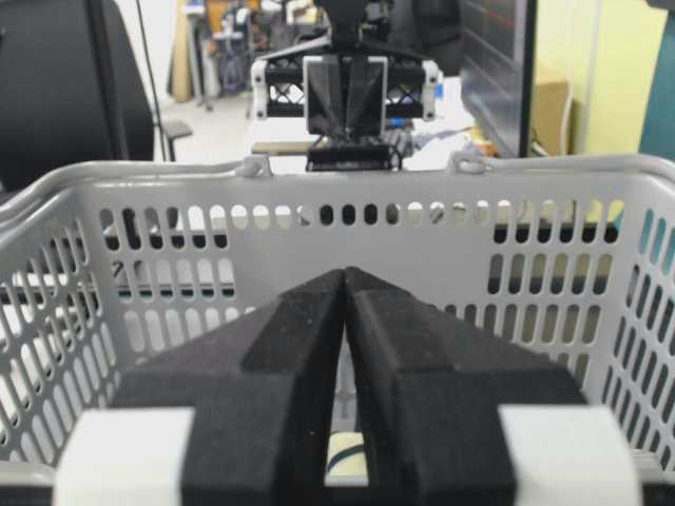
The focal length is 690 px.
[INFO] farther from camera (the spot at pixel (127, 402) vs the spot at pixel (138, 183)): the spot at pixel (138, 183)
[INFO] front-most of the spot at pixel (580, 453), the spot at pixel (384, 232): the spot at pixel (580, 453)
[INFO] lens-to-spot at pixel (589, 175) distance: 411 millimetres
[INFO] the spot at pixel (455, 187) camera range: 417 millimetres
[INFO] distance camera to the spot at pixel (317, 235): 433 millimetres
